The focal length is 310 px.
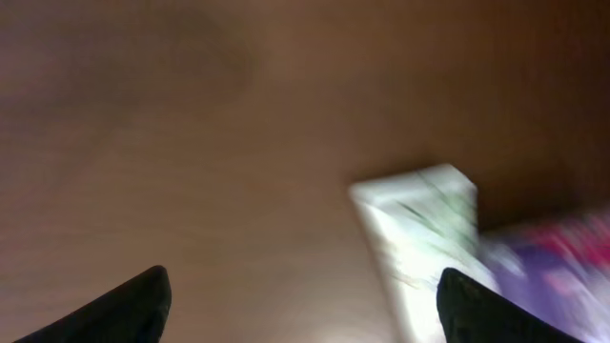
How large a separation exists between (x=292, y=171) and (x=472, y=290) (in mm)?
160

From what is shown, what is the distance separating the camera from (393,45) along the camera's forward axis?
244 millimetres

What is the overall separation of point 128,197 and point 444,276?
200 mm

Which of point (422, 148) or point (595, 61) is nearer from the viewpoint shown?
point (422, 148)

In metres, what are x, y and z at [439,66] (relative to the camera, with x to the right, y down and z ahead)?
(0.112, -0.085, 0.250)

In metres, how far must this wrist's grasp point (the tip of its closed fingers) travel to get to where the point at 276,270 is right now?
0.133

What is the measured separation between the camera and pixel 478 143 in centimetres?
25.1

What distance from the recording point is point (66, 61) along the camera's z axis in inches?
8.17

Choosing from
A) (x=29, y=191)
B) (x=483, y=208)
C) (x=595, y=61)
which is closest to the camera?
(x=29, y=191)

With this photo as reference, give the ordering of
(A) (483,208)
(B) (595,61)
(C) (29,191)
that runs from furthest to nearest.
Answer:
(B) (595,61) > (A) (483,208) > (C) (29,191)

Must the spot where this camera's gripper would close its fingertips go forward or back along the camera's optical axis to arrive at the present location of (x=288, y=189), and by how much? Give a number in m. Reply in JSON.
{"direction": "forward", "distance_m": 0.131}

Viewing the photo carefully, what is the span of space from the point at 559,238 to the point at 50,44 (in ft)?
1.178

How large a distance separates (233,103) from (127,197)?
3.85 inches

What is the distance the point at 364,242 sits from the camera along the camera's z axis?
23.2 centimetres

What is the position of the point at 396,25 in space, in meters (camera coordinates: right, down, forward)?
(0.075, -0.116, 0.245)

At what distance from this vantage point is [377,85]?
0.788 feet

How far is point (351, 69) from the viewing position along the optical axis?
238 mm

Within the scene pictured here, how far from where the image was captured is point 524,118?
25.9cm

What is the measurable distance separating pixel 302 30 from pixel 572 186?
26.1 centimetres

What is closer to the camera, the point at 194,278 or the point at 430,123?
the point at 194,278

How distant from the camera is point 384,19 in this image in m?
0.244

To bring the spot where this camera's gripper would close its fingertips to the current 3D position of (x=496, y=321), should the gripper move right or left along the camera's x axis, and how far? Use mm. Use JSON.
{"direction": "right", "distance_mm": 43}

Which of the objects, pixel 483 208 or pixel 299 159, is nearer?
pixel 299 159

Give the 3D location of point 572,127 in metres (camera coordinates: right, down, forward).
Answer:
(0.234, -0.037, 0.265)

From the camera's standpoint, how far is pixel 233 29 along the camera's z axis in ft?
0.741

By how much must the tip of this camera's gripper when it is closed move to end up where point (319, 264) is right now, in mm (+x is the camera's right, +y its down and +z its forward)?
(13, 34, 131)
